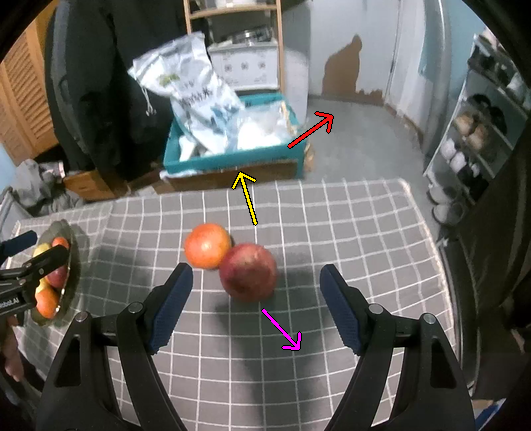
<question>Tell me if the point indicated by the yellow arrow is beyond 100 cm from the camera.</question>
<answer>no</answer>
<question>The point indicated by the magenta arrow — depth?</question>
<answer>Seen from the camera, the point indicated by the magenta arrow lies at a depth of 21.7 cm.</answer>
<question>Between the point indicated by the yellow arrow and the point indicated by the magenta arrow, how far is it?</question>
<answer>The 3D distance between the point indicated by the magenta arrow and the point indicated by the yellow arrow comes to 40.4 cm.</answer>
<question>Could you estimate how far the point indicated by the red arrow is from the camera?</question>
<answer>The range from the camera to the point indicated by the red arrow is 120.6 cm.</answer>
